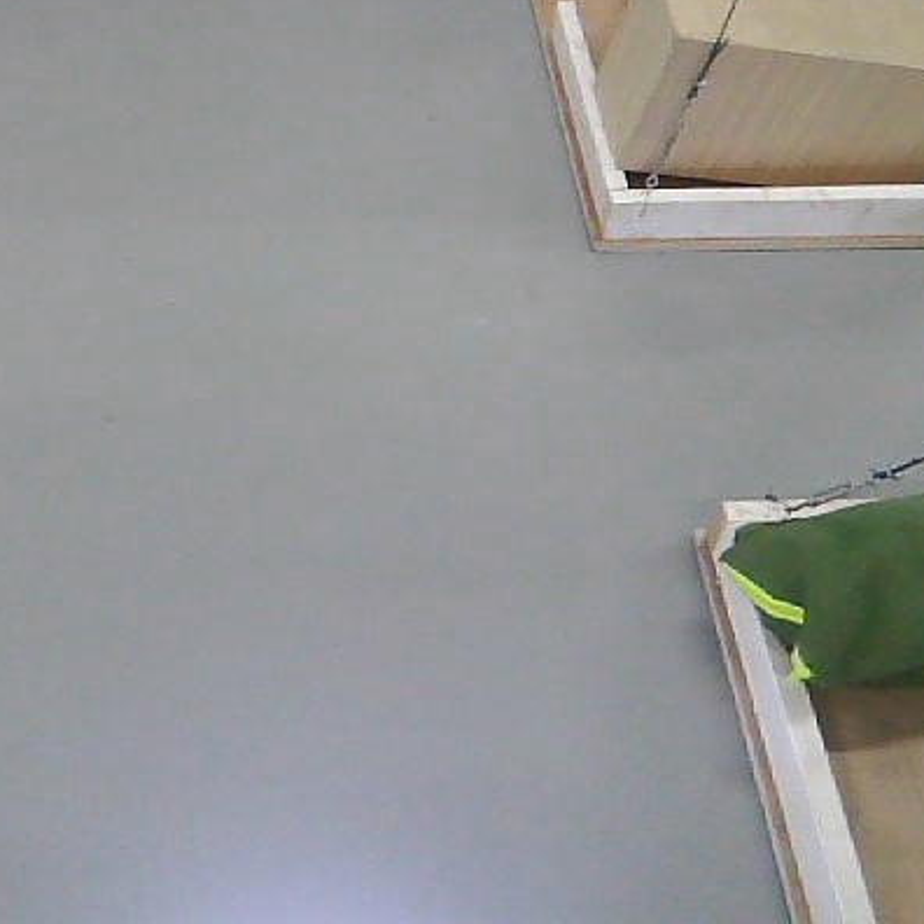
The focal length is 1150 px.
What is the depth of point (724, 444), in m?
1.578
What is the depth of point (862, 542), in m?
1.247
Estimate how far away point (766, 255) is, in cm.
178.7
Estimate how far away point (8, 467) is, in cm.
154.7
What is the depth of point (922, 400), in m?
1.611
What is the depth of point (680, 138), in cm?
174.2
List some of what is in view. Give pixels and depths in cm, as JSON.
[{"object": "white L-shaped wooden border", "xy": [859, 208], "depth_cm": 177.2}, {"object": "beige wooden box", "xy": [705, 68], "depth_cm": 164.8}, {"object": "white wooden border", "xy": [778, 717], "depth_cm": 124.0}, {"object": "large green sandbag", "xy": [908, 586], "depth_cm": 122.6}]
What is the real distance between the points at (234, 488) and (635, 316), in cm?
65.6
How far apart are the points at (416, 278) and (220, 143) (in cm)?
44.5
